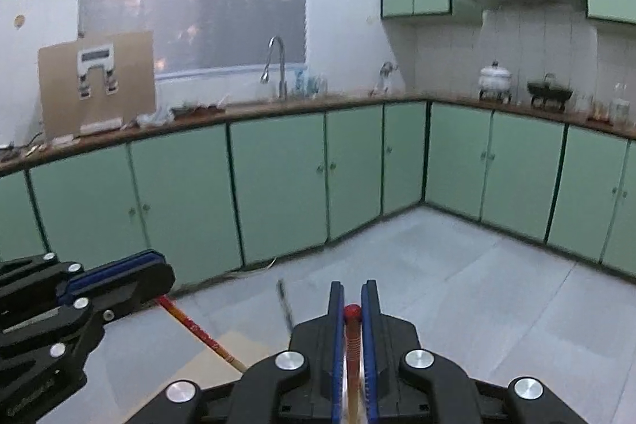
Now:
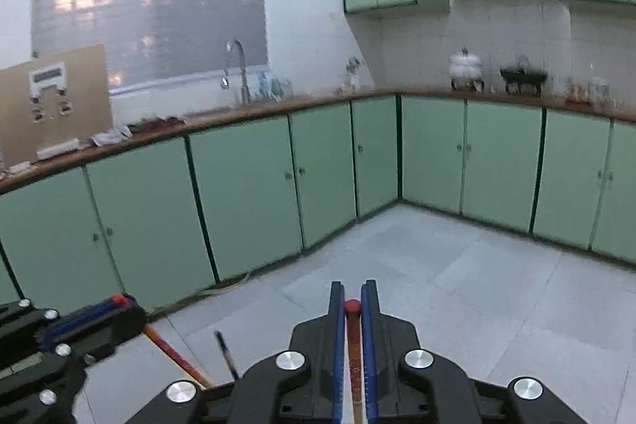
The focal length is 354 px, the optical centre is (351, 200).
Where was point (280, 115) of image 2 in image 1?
[316, 112]
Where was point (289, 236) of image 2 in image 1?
[315, 228]
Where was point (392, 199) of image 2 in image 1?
[416, 200]
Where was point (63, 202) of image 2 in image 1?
[104, 176]
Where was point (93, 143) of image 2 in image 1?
[136, 123]
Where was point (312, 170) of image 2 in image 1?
[343, 166]
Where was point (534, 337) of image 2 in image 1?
[540, 340]
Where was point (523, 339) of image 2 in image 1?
[529, 341]
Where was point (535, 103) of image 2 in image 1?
[558, 118]
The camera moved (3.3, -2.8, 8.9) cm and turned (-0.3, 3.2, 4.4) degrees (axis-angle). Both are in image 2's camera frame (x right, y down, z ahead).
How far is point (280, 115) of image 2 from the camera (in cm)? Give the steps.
Same point in image 1: (316, 112)
Lens distortion: small
With the camera's turn undone = (316, 112) rotated by (0.3, -3.2, -4.4) degrees = (289, 113)
Shift in x = 289 - 280 = 9 px, too small to triangulate
Depth by eye ~ 155.5 cm
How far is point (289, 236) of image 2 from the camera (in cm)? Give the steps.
Same point in image 1: (315, 228)
Lens distortion: small
With the camera's turn undone = (315, 228) rotated by (0.3, -3.2, -4.4) degrees = (297, 230)
Shift in x = 297 - 289 = 8 px, too small to triangulate
Depth by eye ~ 175.0 cm
